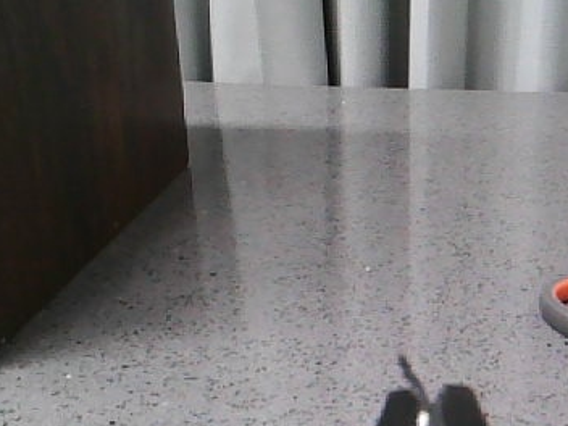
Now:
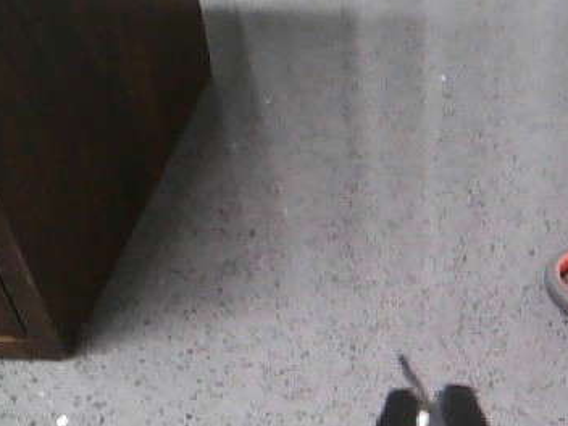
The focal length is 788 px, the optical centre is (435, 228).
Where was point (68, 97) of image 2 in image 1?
[26, 80]
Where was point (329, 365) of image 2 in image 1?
[290, 378]
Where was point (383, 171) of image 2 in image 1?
[362, 231]
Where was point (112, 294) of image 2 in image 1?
[43, 318]
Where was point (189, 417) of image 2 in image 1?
[113, 423]
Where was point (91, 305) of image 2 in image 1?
[16, 322]
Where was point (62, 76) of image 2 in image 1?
[23, 54]
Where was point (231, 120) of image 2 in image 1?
[204, 195]
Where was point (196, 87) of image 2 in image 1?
[170, 167]
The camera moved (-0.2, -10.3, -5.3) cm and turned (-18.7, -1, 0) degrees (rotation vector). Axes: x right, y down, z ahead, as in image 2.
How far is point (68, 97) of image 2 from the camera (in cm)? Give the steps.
Match in image 1: (26, 80)
Lens distortion: small
Corrected for the turn = (26, 80) rotated by (18.7, 1, 0) degrees = (-7, -212)
Disparity in y = -212 − 97 = -309 px
Pixels from centre = -212 − 228 = -440 px
Depth = (focal length × move down − pixels from centre × move ahead) ÷ disparity = (788 × (-10.3) − (-440) × (-5.3)) ÷ (-309) = (-8116.4 − 2332) ÷ (-309) = -10448.4 ÷ (-309) = 33.8 cm
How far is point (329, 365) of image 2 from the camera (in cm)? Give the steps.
Match in image 1: (290, 378)
Lens distortion: small
Corrected for the turn = (290, 378) rotated by (18.7, 1, 0) degrees = (305, 118)
Disparity in y = 118 − 365 = -247 px
Pixels from centre = 118 − 228 = -110 px
Depth = (focal length × move down − pixels from centre × move ahead) ÷ disparity = (788 × (-10.3) − (-110) × (-5.3)) ÷ (-247) = (-8116.4 − 583) ÷ (-247) = -8699.4 ÷ (-247) = 35.2 cm
